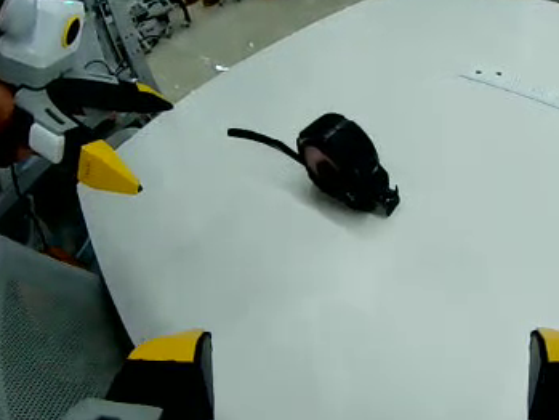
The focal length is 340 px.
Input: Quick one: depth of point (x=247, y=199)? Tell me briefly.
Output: Estimated at 40.1 cm.
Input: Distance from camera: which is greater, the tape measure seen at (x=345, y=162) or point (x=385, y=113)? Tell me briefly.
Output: Point (x=385, y=113), it's more distant.
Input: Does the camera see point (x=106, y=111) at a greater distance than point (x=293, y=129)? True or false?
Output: false
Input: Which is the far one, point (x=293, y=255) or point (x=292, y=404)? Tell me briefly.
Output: I'd go with point (x=293, y=255).
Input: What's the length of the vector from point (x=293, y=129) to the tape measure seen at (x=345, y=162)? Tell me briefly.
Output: Best guess: 18.4 cm.
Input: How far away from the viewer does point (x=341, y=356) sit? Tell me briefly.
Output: The camera is 25.0 cm from point (x=341, y=356).
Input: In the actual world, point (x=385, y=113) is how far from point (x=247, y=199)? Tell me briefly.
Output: That's roughly 21.7 cm.
